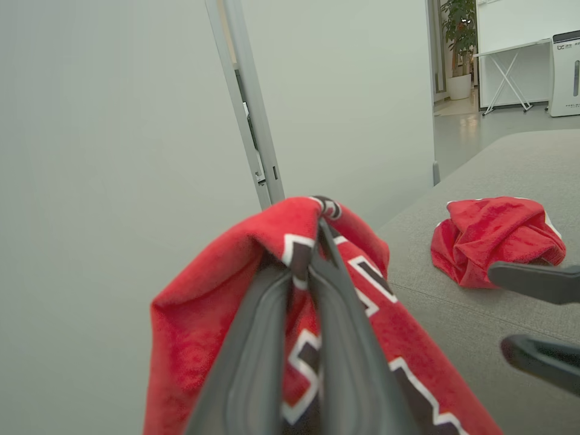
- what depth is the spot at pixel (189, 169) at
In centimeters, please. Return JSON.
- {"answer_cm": 58.4}
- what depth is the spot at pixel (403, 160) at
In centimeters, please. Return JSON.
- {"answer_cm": 112.4}
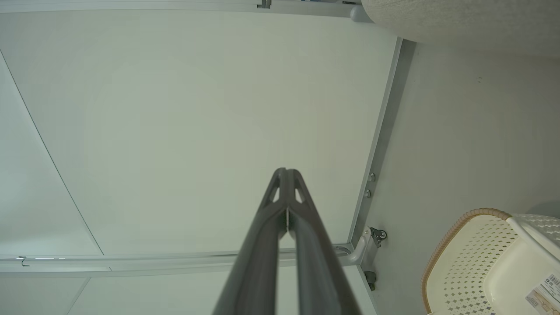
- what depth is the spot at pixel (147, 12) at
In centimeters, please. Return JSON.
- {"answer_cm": 54.1}
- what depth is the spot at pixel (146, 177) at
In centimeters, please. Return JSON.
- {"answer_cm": 76.9}
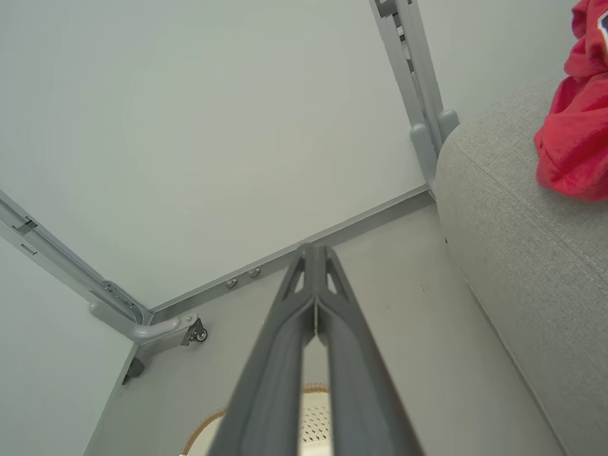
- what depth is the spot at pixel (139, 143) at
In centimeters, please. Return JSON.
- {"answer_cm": 66.6}
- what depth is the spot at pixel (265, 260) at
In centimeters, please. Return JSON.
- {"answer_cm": 86.5}
